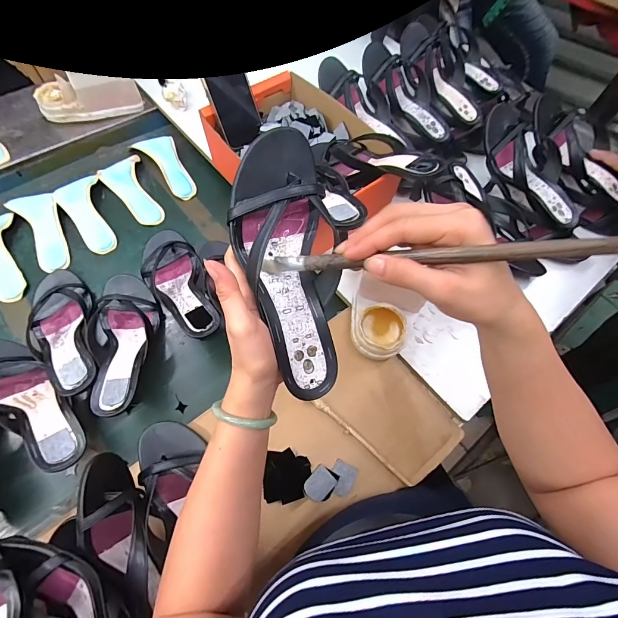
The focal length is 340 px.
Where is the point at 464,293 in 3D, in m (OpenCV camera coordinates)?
(0.102, -0.010, 0.222)

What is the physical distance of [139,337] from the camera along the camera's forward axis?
524mm

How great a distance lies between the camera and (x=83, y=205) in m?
0.630

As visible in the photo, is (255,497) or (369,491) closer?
(255,497)

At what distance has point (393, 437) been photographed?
47.6 centimetres

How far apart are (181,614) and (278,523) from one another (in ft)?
0.544

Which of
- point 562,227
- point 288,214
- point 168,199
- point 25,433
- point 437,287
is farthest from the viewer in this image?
point 168,199

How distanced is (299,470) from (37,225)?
2.026 feet

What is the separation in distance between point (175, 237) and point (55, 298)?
0.208 m

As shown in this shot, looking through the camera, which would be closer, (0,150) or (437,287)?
(437,287)

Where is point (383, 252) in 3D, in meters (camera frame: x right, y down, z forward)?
(0.054, -0.041, 0.247)

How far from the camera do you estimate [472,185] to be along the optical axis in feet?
1.951

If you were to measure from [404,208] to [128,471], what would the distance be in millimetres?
423

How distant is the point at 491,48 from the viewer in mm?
1237

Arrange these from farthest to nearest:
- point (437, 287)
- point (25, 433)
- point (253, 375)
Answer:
1. point (25, 433)
2. point (253, 375)
3. point (437, 287)

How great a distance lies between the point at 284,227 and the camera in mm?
333

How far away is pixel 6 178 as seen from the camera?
670 millimetres

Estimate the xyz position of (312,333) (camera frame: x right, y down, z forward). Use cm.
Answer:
(0.4, 2.3, 31.4)

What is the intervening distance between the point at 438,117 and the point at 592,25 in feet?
2.181

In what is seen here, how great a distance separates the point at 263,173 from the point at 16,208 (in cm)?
58.2

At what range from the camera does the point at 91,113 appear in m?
0.714

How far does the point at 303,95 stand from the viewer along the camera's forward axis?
0.636m
